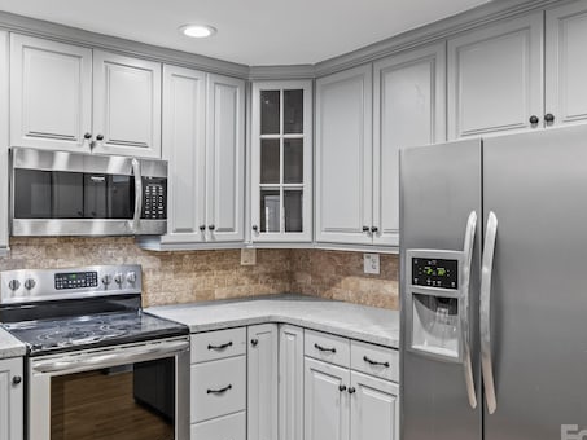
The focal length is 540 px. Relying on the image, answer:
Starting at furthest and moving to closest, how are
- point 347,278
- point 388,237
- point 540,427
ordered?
point 347,278 > point 388,237 > point 540,427

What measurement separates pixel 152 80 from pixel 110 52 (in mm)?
258

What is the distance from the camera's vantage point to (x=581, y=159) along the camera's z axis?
1.71m

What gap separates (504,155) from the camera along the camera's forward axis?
189 cm

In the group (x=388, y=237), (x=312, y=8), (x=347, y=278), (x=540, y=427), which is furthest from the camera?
(x=347, y=278)

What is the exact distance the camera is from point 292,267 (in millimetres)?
3928

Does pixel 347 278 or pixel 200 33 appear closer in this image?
pixel 200 33

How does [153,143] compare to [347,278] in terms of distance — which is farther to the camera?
[347,278]

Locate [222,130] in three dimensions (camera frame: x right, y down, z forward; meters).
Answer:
(-0.43, -0.55, 3.26)

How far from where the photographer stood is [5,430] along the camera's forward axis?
2163mm

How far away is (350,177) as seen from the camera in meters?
3.11

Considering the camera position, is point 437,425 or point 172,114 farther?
point 172,114

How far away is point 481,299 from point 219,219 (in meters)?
1.76

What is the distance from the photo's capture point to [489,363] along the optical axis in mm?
1885

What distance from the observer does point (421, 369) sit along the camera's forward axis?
214cm

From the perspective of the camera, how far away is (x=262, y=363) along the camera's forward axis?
9.82ft

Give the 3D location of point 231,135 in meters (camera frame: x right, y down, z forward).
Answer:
(-0.38, -0.52, 3.30)

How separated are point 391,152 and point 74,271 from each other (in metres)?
1.82

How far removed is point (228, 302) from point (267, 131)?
3.68ft

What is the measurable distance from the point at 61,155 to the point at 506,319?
2094 mm

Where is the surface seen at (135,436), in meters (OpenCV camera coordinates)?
(-0.75, 1.04, 2.54)

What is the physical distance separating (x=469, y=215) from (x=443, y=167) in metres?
0.22

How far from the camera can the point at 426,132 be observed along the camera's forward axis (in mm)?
2705
